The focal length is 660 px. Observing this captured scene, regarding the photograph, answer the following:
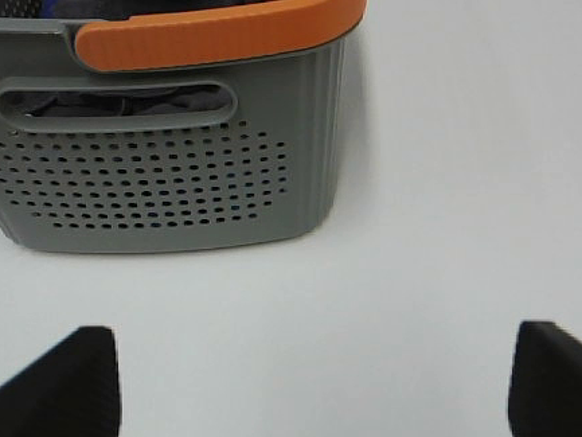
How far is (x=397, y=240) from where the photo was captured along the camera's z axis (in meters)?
0.460

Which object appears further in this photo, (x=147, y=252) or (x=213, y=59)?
(x=147, y=252)

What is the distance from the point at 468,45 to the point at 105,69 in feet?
1.300

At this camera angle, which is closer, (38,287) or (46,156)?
(46,156)

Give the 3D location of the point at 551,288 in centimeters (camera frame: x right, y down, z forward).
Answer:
(17.0, 4.5, 43.0)

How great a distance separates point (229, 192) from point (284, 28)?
126 mm

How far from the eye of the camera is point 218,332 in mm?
416

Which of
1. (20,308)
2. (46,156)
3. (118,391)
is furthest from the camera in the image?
(20,308)

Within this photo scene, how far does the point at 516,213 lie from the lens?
1.551 ft

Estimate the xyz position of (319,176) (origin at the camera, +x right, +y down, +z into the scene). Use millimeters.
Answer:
(18, -27, 420)

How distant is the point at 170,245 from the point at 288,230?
0.260ft

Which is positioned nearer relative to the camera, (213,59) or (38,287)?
(213,59)

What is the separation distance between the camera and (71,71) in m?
0.325

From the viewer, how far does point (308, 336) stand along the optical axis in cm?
41.2

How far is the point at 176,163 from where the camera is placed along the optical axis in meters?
0.382

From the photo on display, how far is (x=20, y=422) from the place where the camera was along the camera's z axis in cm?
8.6

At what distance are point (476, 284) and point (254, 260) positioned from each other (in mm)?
148

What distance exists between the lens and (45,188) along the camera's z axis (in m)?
0.399

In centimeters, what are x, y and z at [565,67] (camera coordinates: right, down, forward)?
(24.4, -13.4, 58.1)

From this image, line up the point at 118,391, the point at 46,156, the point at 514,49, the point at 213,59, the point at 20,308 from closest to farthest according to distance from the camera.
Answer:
the point at 118,391, the point at 213,59, the point at 46,156, the point at 20,308, the point at 514,49

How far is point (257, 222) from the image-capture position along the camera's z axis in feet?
1.427

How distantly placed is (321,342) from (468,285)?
105 millimetres

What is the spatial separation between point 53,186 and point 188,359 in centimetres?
13.1
